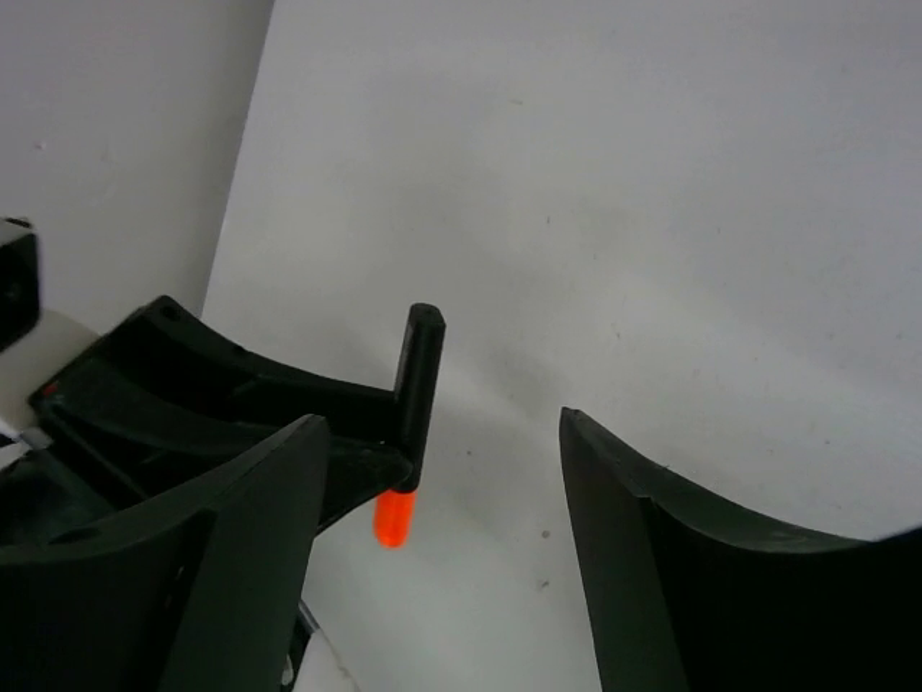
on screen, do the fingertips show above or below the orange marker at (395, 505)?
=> Above
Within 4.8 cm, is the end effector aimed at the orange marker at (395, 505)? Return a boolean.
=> False
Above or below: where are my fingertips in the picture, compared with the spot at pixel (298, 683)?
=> Above
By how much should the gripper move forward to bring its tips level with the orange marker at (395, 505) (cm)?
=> 1.8
